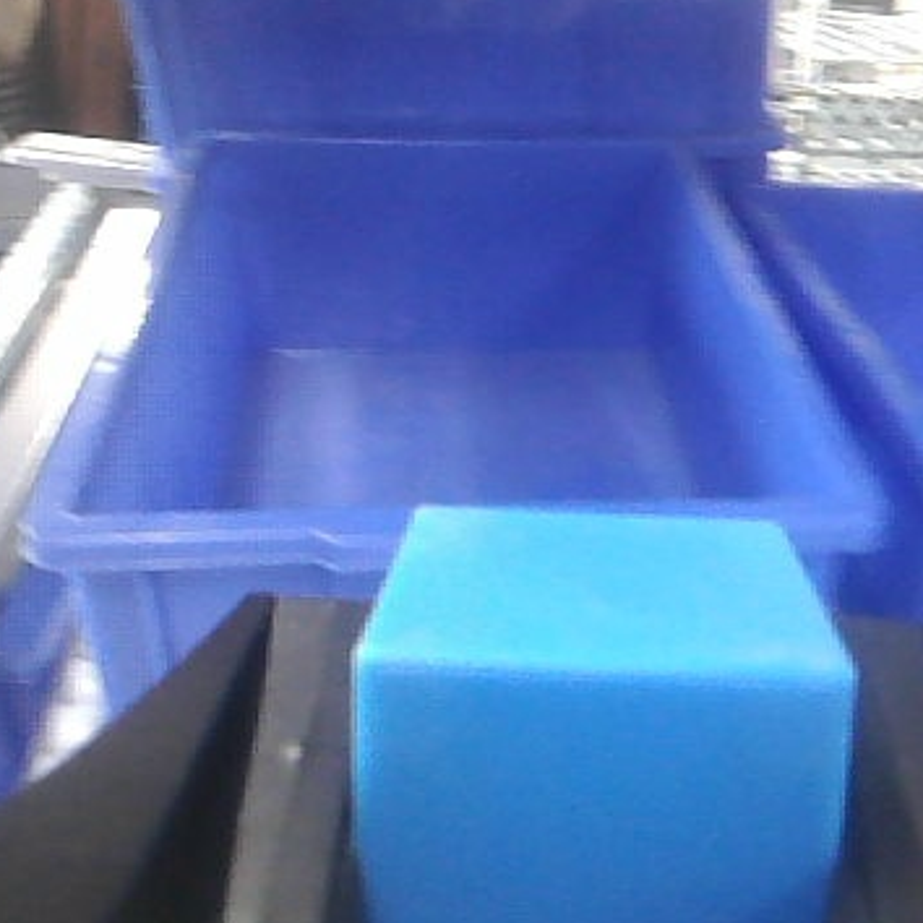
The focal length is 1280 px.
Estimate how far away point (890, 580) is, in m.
0.624
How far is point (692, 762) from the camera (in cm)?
9.2
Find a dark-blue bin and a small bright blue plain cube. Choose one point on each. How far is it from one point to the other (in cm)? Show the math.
Dark-blue bin: at (392, 327), depth ≈ 96.0 cm
Small bright blue plain cube: at (606, 702), depth ≈ 9.0 cm
Offset in the image plane ≈ 15.9 cm
Depth offset = 96.0 - 9.0 = 87.0 cm
Straight-line distance = √(offset in the image plane² + depth offset²) = √(15.9² + 87.0²) = 88.4 cm
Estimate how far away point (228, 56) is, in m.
0.932
